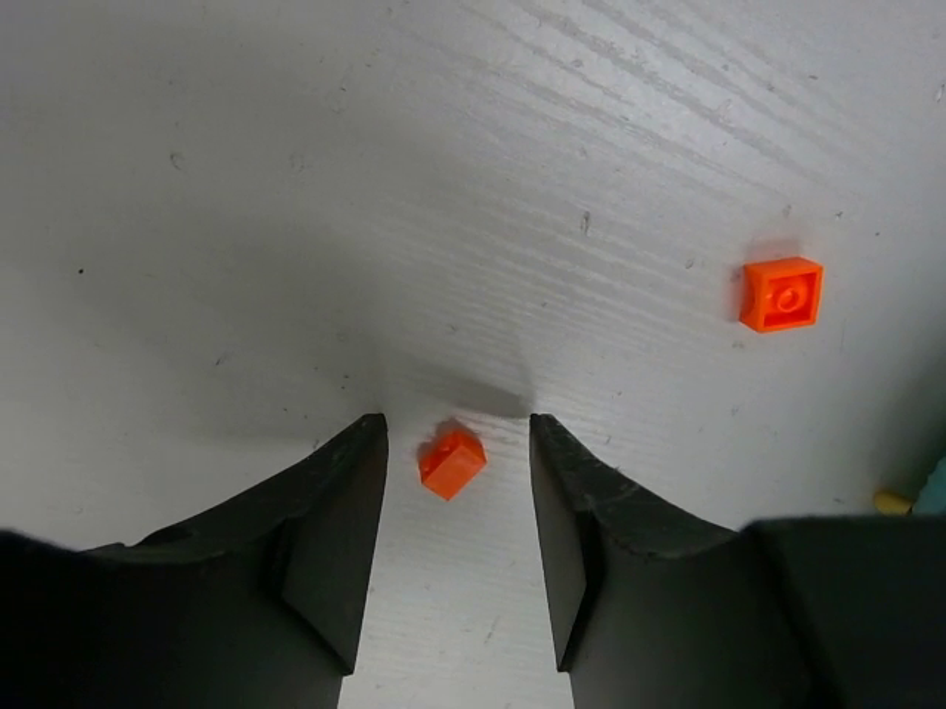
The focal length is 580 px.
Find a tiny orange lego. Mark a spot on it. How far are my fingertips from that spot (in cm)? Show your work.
Where the fingertips would meet: pixel (454, 425), depth ~ 14.9 cm
Tiny orange lego: pixel (451, 461), depth ~ 15.1 cm
Ahead = object depth - fingertip depth = 15.1 - 14.9 = 0.2 cm
Right of the fingertips ~ -0.1 cm
Down from the fingertips ~ 0.9 cm
Straight-line distance = sqrt(ahead**2 + right**2 + down**2) = sqrt(0.2**2 + (-0.1)**2 + 0.9**2) = 0.9 cm
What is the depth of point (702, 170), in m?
0.135
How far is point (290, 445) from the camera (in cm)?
15.0
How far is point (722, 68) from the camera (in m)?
0.126
